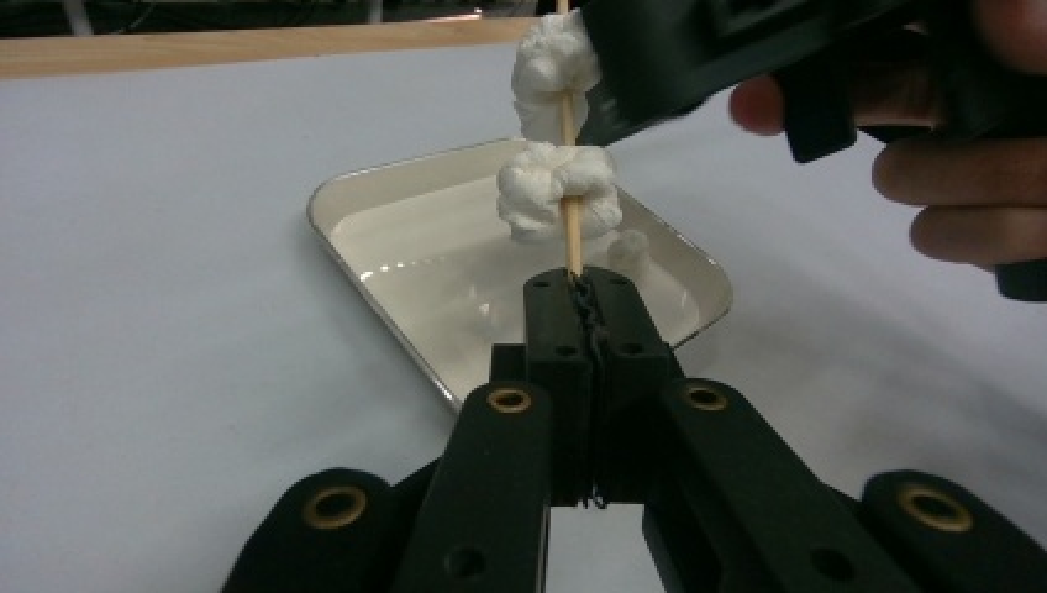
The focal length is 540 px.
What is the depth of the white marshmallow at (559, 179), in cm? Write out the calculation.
True size ≈ 2.3 cm
Endpoints: (559, 147), (559, 235)
Size in pixels = 235 - 147 = 88 px
Depth = focal length * true size / size in pixels = 540 * 2.3 / 88 = 14.1 cm
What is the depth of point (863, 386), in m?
0.24
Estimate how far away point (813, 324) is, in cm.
26.8
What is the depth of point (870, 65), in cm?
15.8
